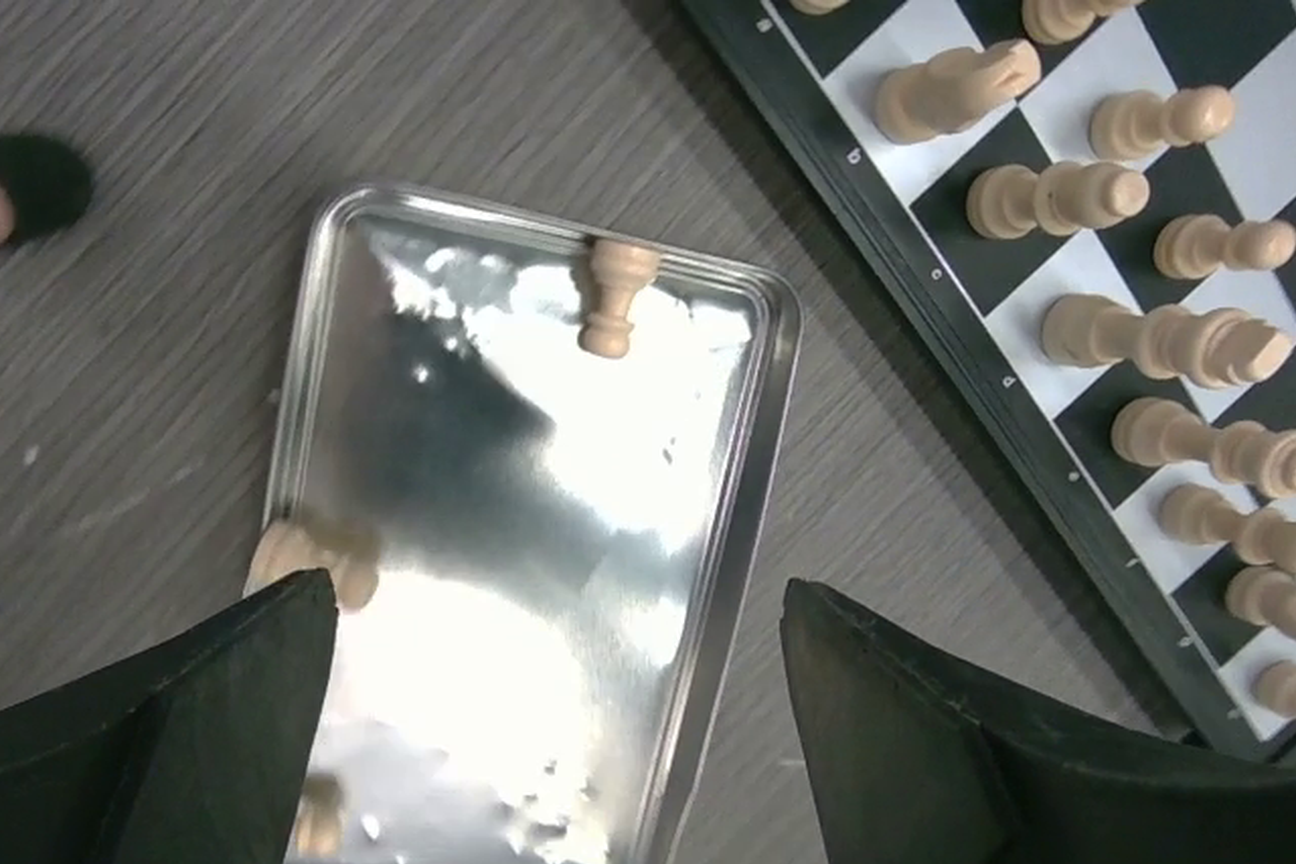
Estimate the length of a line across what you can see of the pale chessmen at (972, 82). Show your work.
Actual size ~ 3.7 cm
Opposite edges: (875, 121), (1037, 57)
Apparent size = sqrt((1037 - 875)**2 + (121 - 57)**2) = 174 px
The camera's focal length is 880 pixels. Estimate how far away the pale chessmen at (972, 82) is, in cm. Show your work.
Distance from the camera = focal length * actual size / apparent size = 880 * 3.7 / 174 = 18.7 cm
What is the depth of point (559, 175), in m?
0.21
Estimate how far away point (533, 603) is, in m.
0.23
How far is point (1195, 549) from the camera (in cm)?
24.8
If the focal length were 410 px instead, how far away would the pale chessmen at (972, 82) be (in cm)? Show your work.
Distance from the camera = focal length * actual size / apparent size = 410 * 3.7 / 174 = 8.7 cm
